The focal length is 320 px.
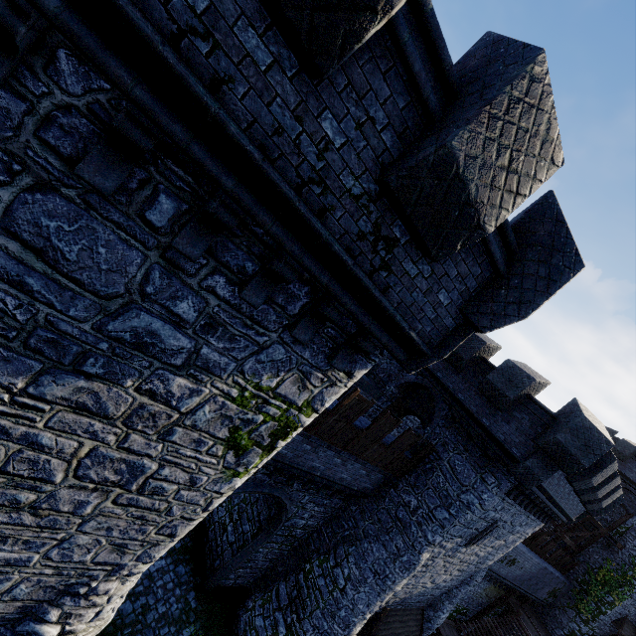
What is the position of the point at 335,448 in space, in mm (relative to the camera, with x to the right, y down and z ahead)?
(648, 4870, 11852)

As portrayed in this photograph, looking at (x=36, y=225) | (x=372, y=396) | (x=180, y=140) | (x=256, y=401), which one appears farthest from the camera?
(x=372, y=396)

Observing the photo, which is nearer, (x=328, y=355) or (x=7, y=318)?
(x=7, y=318)

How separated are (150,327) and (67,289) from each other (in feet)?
3.10

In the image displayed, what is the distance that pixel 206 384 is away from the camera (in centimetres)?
483

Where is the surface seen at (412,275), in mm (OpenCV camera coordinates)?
(1343, -598, 4500)

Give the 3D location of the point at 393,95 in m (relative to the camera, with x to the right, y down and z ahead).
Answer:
(0.75, -2.23, 3.20)

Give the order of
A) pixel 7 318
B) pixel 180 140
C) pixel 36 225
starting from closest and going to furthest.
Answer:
pixel 180 140 → pixel 36 225 → pixel 7 318

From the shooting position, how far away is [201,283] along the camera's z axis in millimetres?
4008

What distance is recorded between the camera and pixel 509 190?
12.0 feet

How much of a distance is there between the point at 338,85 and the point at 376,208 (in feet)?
4.19

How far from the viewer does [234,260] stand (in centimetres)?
400

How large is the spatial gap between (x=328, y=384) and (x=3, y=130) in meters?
5.05

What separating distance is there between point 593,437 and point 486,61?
12588 millimetres

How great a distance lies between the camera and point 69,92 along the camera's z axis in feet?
9.02

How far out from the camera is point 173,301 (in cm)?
400

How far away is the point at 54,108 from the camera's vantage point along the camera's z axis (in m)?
2.77

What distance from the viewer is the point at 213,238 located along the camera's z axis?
366 cm

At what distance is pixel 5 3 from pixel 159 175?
54.7 inches

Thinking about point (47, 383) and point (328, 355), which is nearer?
point (47, 383)

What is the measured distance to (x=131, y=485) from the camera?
538cm

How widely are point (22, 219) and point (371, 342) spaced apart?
445 cm
